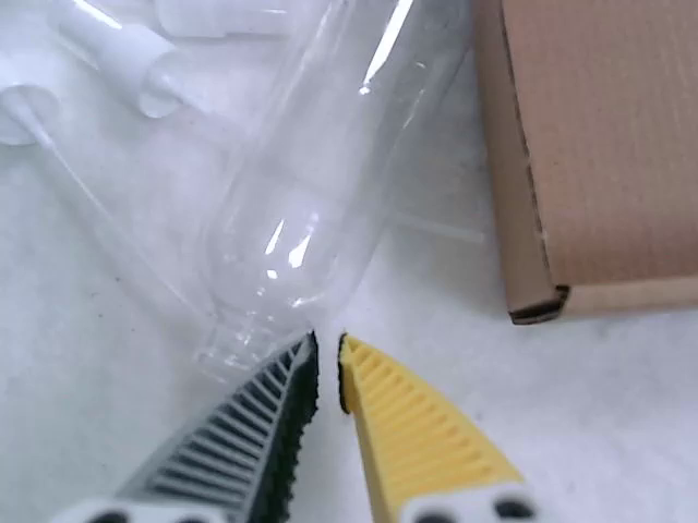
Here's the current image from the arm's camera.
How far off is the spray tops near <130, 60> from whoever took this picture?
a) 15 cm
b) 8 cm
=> a
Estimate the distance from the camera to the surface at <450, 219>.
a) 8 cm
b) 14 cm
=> b
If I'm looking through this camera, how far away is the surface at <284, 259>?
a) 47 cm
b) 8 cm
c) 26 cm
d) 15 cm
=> d
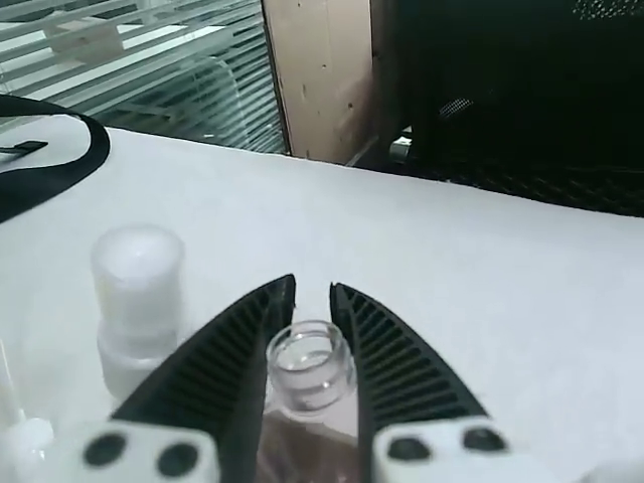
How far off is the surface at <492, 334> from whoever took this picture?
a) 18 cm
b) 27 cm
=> b
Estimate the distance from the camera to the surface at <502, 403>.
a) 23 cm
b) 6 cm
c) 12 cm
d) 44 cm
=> a
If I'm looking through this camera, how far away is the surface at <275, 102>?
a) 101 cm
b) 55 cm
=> a
